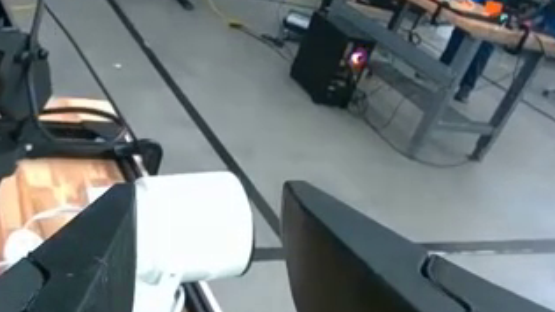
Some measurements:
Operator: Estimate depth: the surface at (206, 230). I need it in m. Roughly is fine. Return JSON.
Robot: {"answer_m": 0.52}
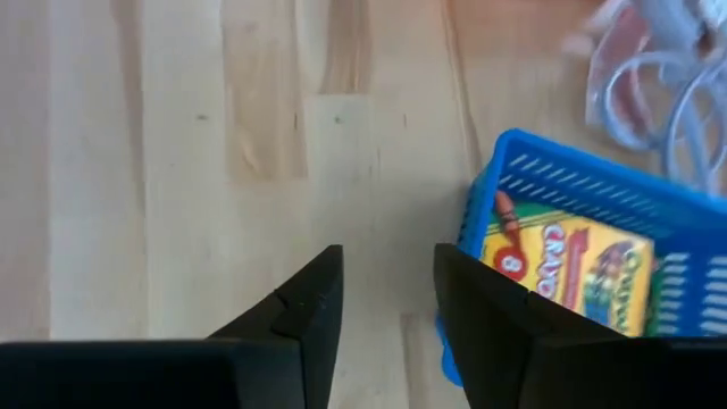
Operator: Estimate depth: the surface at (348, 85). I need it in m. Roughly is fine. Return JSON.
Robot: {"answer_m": 0.22}
